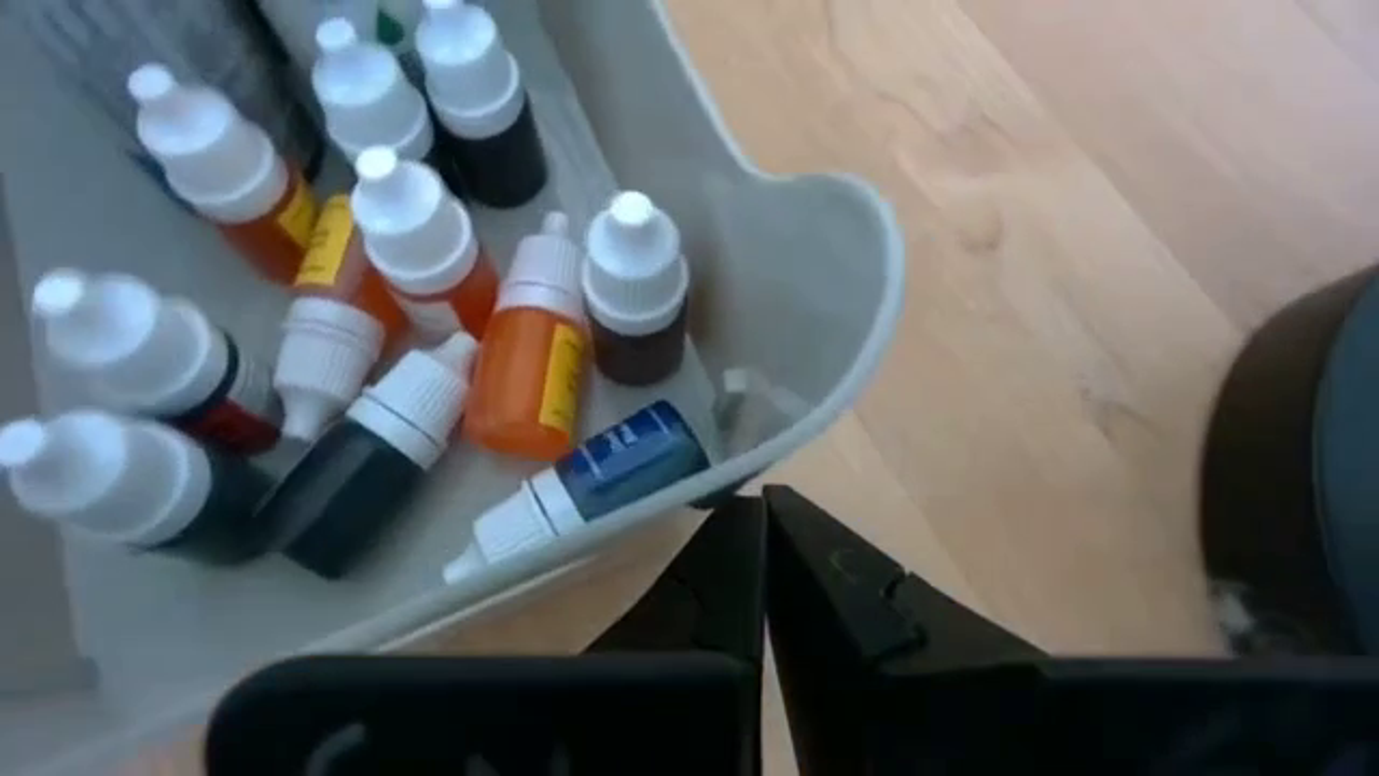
how long is the white cap at (332,333) actually, not in the image
2.7 cm
Any idea how far the small dropper bottle at (477,93) is from the white cap at (332,333)?
5.2 cm
